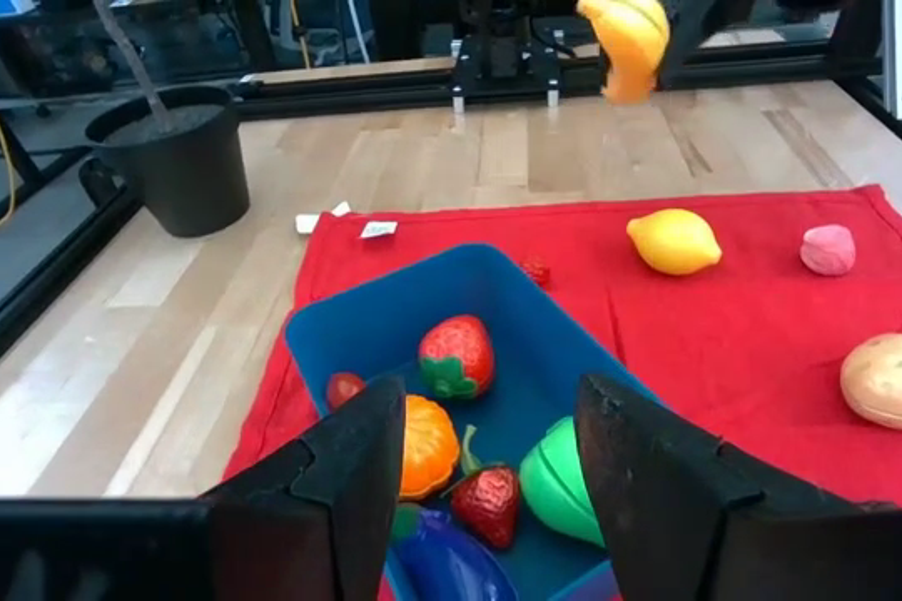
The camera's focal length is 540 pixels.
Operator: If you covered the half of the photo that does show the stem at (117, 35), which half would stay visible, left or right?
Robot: right
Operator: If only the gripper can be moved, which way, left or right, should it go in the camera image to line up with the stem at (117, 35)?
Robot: left
